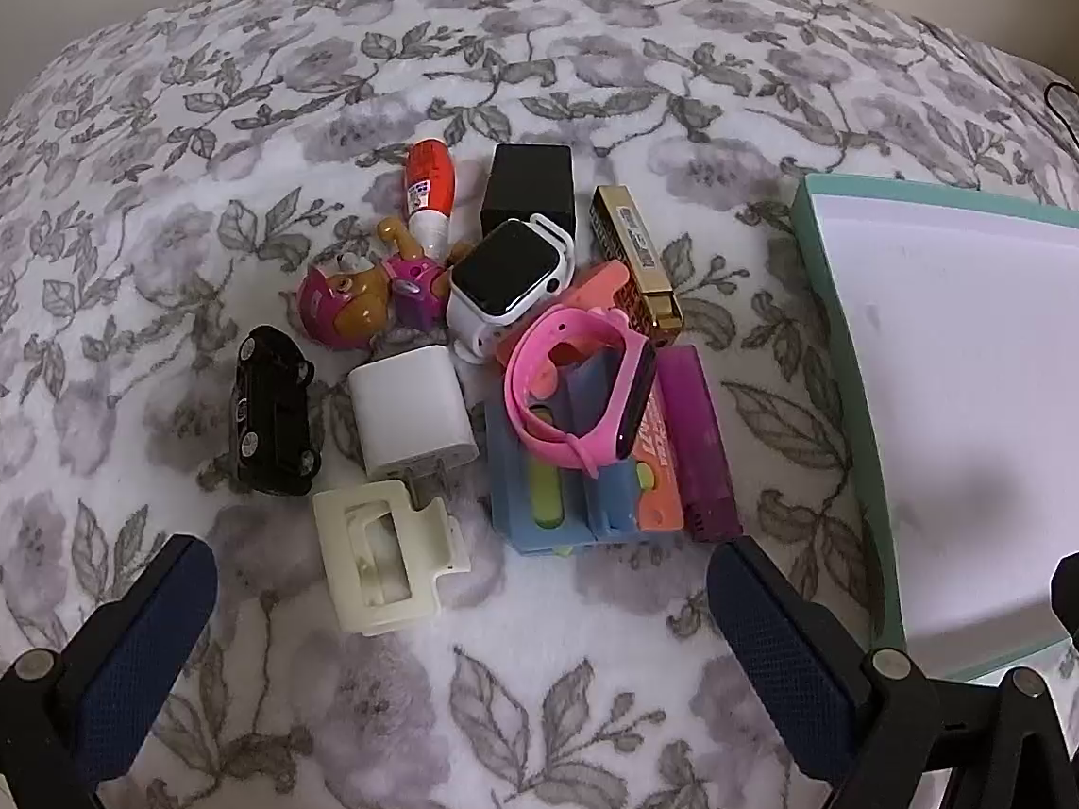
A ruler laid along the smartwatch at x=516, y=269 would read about 5.9 cm.
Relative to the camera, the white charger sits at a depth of 21.7 cm.
